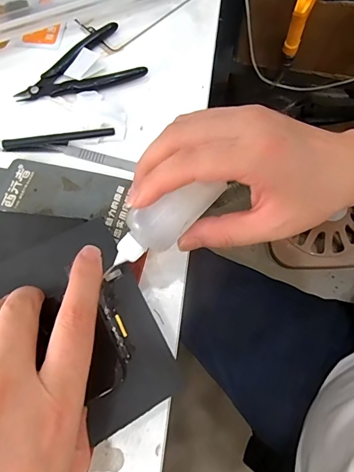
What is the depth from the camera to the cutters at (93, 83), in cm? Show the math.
Opposite edges: (14, 95), (117, 27)
True size parallel to the image plane: about 11.8 cm
Size in the image = sqrt((117 - 14)^2 + (95 - 27)^2) = 123 px
Focal length: about 380 px
Depth = focal length * true size / size in the image = 380 * 11.8 / 123 = 36.5 cm
